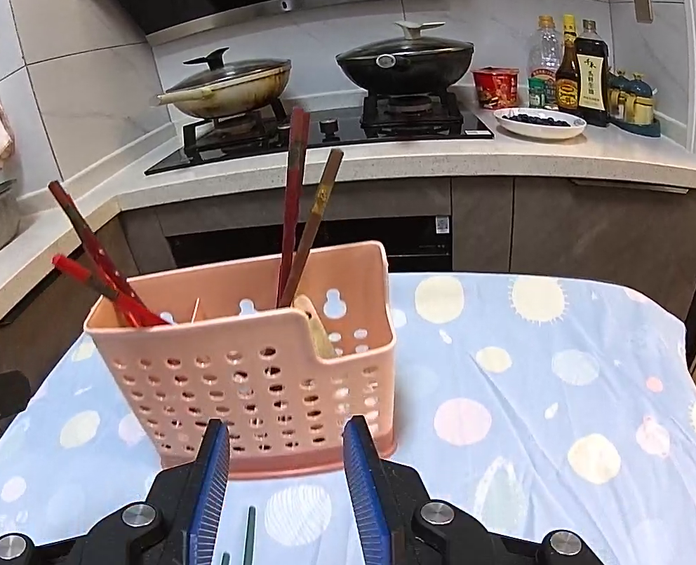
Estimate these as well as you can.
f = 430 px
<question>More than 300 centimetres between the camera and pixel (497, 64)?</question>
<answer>nope</answer>
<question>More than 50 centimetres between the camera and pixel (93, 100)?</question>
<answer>yep</answer>
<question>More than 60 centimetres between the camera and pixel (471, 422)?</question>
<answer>nope</answer>
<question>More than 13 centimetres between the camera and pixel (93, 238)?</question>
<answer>yep</answer>
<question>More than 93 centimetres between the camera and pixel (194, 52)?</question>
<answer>yep</answer>
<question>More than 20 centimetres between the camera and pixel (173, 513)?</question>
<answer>nope</answer>
